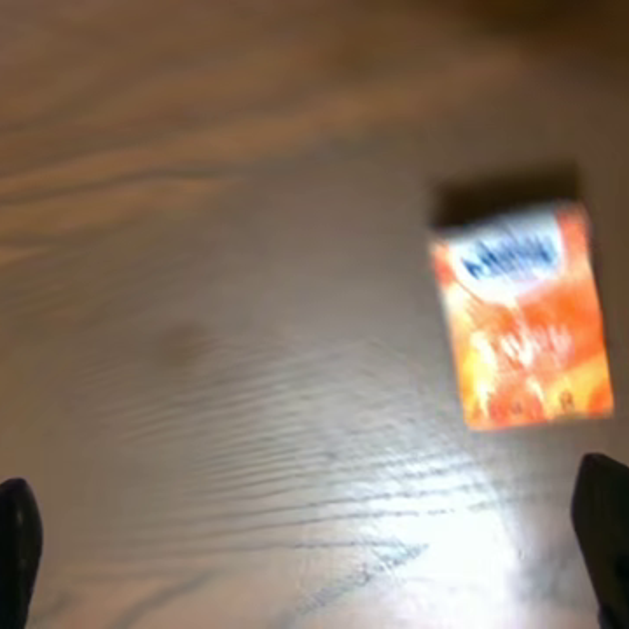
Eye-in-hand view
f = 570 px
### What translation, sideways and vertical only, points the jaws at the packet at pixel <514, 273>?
right 2.9 inches; up 0.2 inches

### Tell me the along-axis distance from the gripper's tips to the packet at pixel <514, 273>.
4.2 inches

